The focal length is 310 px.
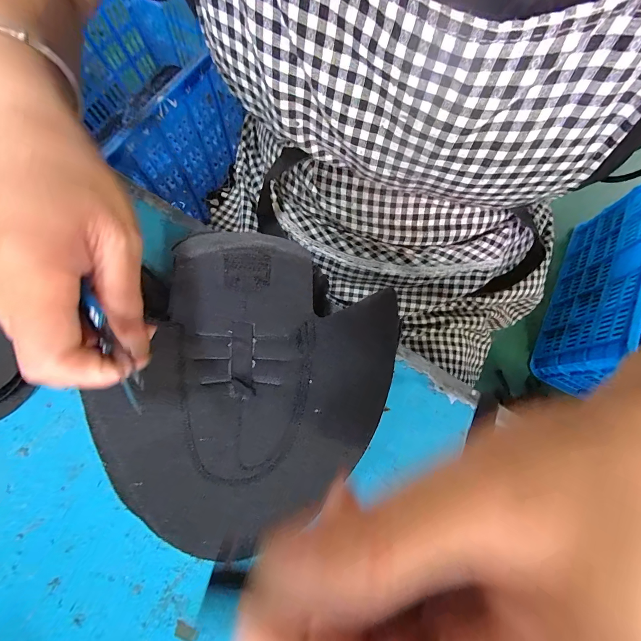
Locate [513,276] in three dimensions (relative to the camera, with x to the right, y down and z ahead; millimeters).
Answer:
(208, -47, 339)

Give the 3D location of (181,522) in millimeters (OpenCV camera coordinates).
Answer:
(-76, 110, 172)

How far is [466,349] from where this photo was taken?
14.69 inches

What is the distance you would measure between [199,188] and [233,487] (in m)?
0.556

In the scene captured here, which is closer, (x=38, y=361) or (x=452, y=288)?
(x=38, y=361)

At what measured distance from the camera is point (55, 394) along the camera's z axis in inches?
8.90

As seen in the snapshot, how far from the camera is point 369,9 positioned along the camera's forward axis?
0.142 m

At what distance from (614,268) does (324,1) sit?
1.023 m

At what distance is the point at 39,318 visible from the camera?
12.4cm

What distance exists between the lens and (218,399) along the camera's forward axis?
192 mm

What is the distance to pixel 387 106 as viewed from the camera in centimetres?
17.4

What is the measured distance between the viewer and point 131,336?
151 mm

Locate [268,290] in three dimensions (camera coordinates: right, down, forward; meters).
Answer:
(-0.034, -0.020, 0.206)

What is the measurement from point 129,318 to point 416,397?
0.628 feet

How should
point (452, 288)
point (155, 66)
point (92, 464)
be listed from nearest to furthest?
1. point (92, 464)
2. point (452, 288)
3. point (155, 66)

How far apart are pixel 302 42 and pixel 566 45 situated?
0.119 meters

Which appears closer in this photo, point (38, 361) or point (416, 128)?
point (38, 361)

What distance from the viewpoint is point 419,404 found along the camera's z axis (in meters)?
0.232

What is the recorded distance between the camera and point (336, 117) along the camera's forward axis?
7.40 inches

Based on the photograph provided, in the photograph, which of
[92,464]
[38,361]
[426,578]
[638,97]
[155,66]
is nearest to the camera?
[426,578]

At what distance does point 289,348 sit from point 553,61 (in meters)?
0.186

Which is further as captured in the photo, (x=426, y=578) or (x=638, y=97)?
(x=638, y=97)

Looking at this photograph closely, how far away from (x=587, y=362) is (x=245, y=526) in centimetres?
92.0
